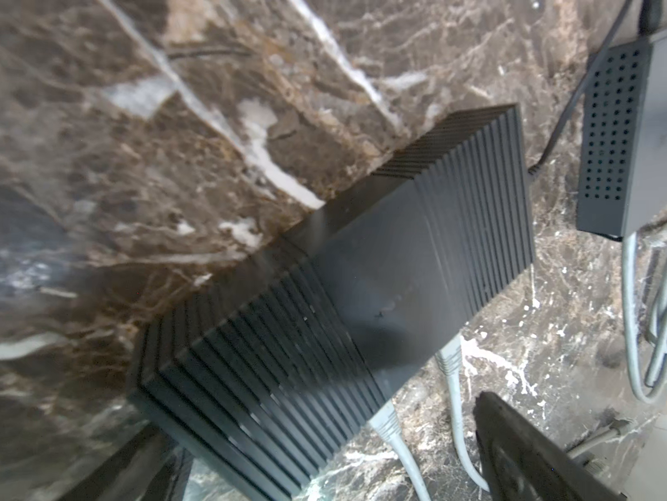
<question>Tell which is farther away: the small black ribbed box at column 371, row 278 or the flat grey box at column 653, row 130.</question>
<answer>The flat grey box</answer>
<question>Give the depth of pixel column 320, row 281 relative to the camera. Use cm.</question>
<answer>7.9 cm</answer>
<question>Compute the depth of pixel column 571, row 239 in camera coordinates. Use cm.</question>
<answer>19.2 cm</answer>
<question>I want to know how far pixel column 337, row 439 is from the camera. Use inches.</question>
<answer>3.8 in</answer>
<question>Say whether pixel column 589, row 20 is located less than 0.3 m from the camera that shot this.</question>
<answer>Yes</answer>
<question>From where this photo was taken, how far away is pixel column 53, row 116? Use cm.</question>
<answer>6.6 cm</answer>
